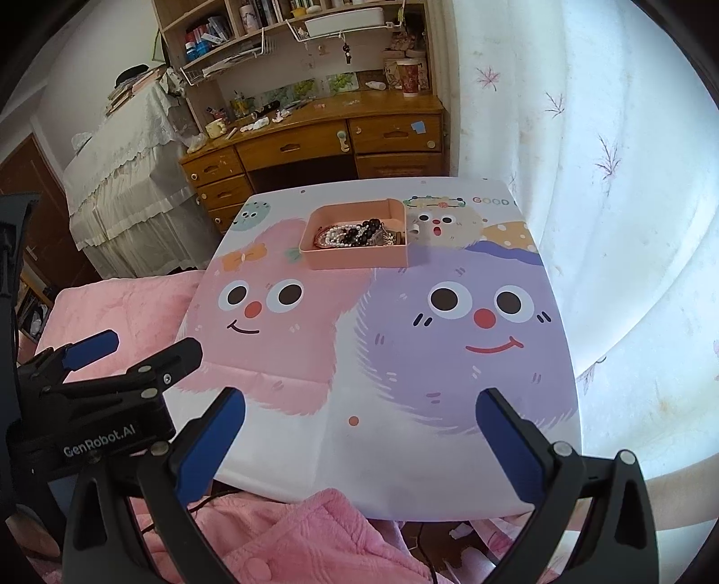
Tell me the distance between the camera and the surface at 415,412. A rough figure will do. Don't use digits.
Three hundred ten millimetres
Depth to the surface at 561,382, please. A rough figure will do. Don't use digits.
Two hundred eighty-seven millimetres
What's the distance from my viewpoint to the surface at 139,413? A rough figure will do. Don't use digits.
Seventy-six millimetres
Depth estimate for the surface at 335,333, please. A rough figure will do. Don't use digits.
Three hundred eighty-nine millimetres
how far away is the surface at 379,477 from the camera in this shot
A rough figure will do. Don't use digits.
Two hundred seventy-four millimetres
